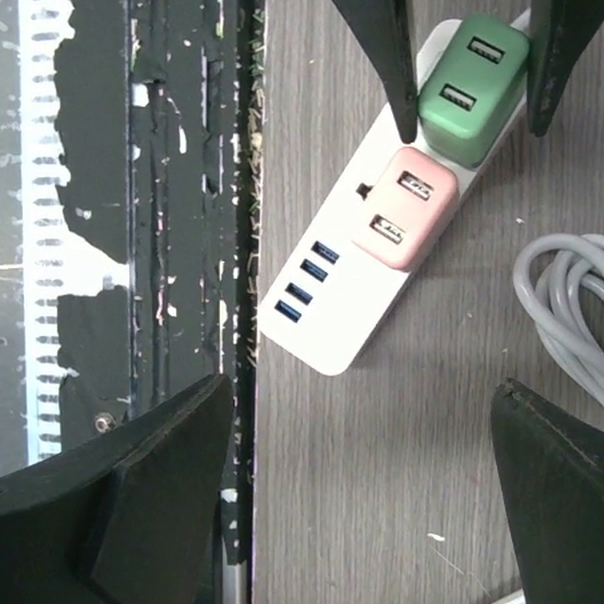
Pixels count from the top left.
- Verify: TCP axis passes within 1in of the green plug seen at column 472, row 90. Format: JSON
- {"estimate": false}
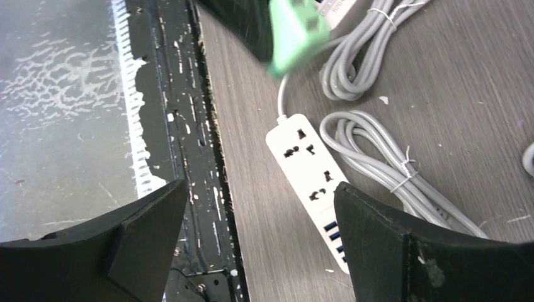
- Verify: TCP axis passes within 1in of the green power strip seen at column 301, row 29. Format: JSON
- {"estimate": false}
